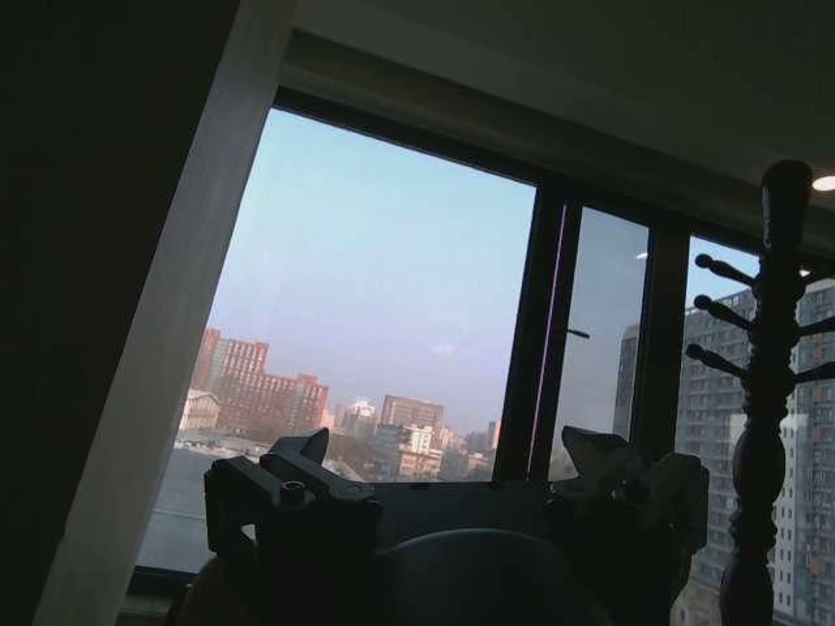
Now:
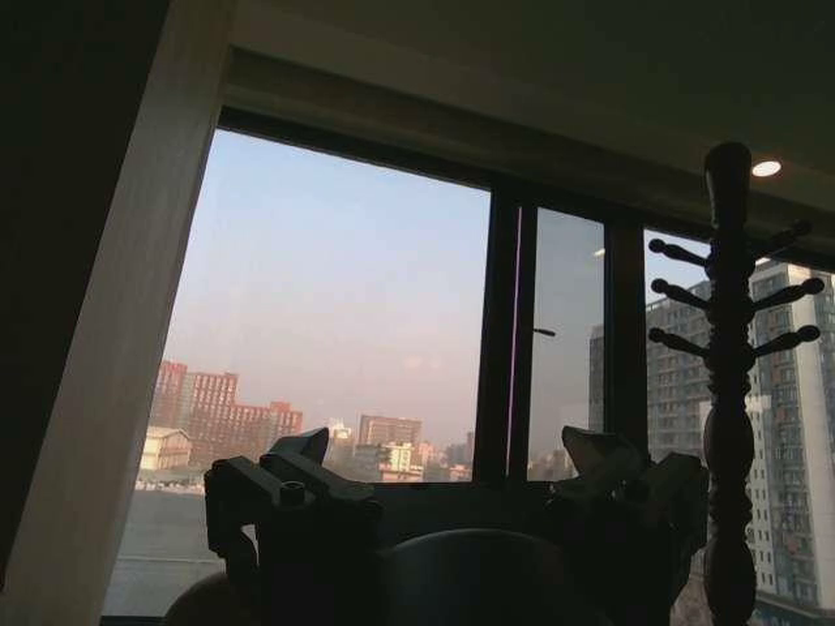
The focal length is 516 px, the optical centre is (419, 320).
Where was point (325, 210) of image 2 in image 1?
[370, 194]
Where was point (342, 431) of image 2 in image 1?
[365, 408]
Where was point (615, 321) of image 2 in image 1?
[651, 325]
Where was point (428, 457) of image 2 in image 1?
[448, 442]
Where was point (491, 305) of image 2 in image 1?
[526, 301]
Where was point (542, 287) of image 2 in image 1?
[579, 287]
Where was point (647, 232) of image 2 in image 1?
[694, 239]
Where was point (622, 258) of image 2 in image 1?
[665, 262]
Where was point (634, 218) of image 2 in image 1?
[682, 224]
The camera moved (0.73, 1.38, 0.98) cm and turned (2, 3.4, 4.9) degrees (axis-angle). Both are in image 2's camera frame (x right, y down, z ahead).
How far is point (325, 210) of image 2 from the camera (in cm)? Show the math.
In image 1: (370, 194)
Lens distortion: small
With the camera's turn undone = (370, 194) rotated by (-2, -3.4, -4.9) degrees = (330, 218)
Shift in y = 218 - 210 = 8 px, too small to triangulate
Estimated depth ≈ 112.8 cm
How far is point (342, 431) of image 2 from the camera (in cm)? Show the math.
In image 1: (365, 408)
Lens distortion: small
With the camera's turn undone = (365, 408) rotated by (-2, -3.4, -4.9) degrees = (342, 433)
Shift in y = 433 - 431 = 2 px, too small to triangulate
Estimated depth ≈ 104.8 cm
